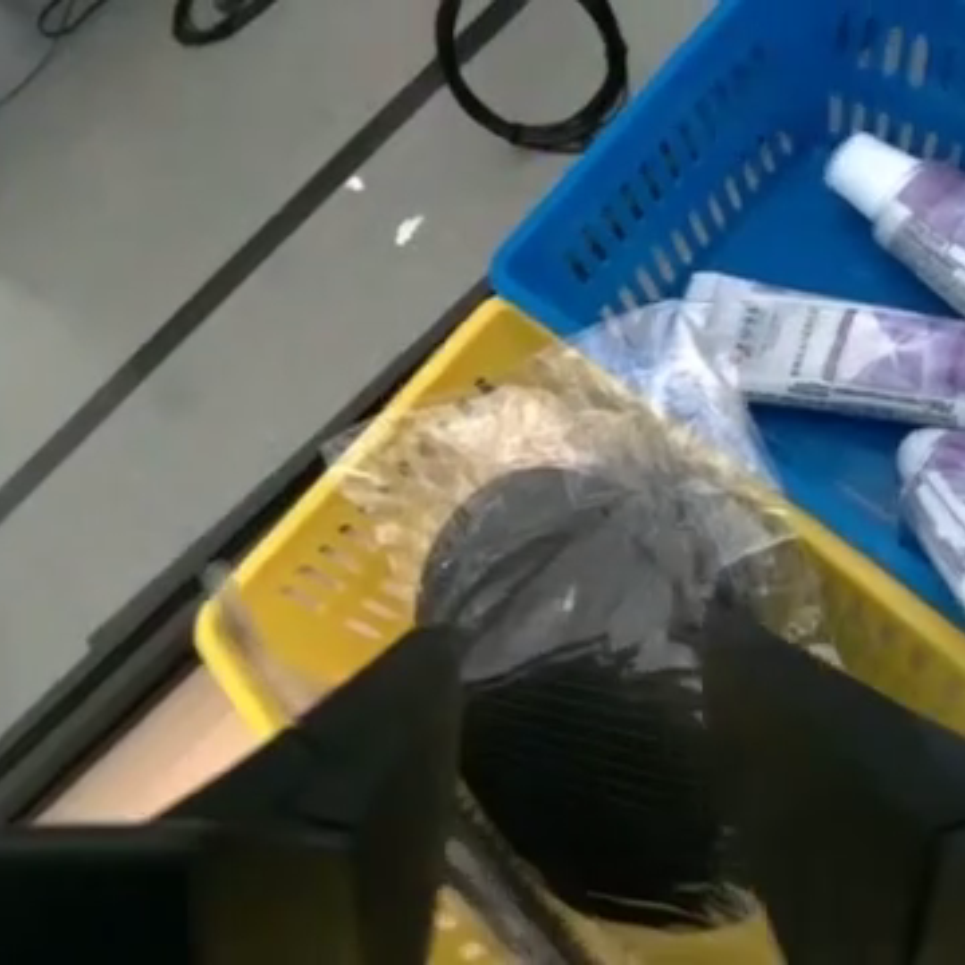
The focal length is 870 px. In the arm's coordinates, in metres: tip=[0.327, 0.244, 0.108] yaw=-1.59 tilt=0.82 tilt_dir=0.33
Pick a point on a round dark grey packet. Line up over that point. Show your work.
Round dark grey packet: pixel (574, 623)
Going straight down, the gripper lands at: (602, 664)
Error right in the picture: about -0.004 m
Error up in the picture: about 0.006 m
Picture right, in the arm's axes = (cos(yaw), sin(yaw)) = (cos(-1.59), sin(-1.59)) = (-0.019, -1.000)
Picture up, in the arm's axes = (-sin(yaw), cos(yaw)) = (1.000, -0.019)
Move = error right * picture right + error up * picture up = -0.004 * (-0.019, -1.000) + 0.006 * (1.000, -0.019) = (0.006, 0.004) m
Target = tip + move = (0.327, 0.244) + (0.006, 0.004) = (0.333, 0.248) m
Length of the move = sqrt(0.006^2 + 0.004^2) = 0.007 m
Lined up to begin with (within 0.02 m)? 0.007 < 0.02, so yes
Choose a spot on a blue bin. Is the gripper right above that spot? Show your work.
Blue bin: pixel (912, 76)
Going straight down, the gripper lands at: (602, 664)
Error right in the picture: about 0.068 m
Error up in the picture: about 0.143 m
Picture right, in the arm's axes = (cos(yaw), sin(yaw)) = (cos(-1.59), sin(-1.59)) = (-0.019, -1.000)
Picture up, in the arm's axes = (-sin(yaw), cos(yaw)) = (1.000, -0.019)
Move = error right * picture right + error up * picture up = 0.068 * (-0.019, -1.000) + 0.143 * (1.000, -0.019) = (0.142, -0.071) m
Target = tip + move = (0.327, 0.244) + (0.142, -0.071) = (0.469, 0.173) m
Length of the move = sqrt(0.142^2 + (-0.071)^2) = 0.159 m
Lined up (within 0.02 m)? 0.159 >= 0.02, so no
